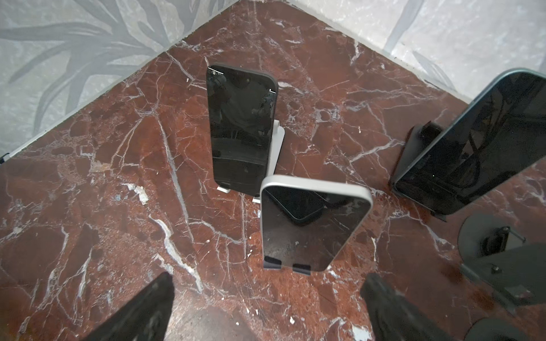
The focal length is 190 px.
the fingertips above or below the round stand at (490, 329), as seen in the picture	Above
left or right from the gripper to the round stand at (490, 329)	Right
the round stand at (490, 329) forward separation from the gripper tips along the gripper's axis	5.3 centimeters
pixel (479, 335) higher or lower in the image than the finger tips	Lower
